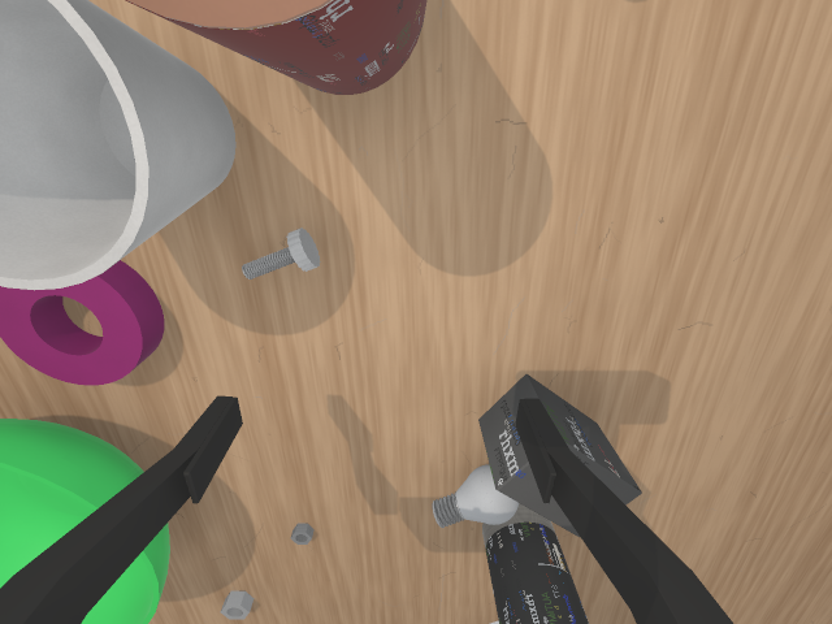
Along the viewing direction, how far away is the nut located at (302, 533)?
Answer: 268 mm
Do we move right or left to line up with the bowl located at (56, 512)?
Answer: left
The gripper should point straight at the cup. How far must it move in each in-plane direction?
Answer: 117 mm left, then 96 mm up
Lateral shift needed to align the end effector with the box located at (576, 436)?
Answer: 95 mm right
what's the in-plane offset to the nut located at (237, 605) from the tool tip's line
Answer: 121 mm left, then 226 mm down
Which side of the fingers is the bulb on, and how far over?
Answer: 50 mm right
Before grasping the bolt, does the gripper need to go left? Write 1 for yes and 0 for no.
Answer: 1
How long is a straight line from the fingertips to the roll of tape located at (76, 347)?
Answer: 164 mm
